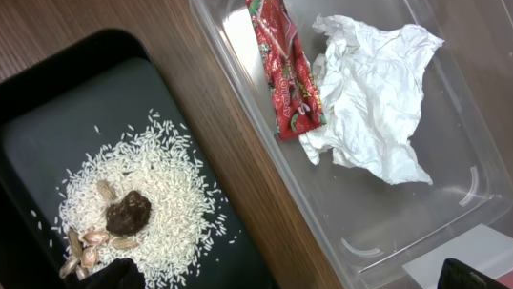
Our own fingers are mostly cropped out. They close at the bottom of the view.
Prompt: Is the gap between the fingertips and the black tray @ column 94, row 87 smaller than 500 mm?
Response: Yes

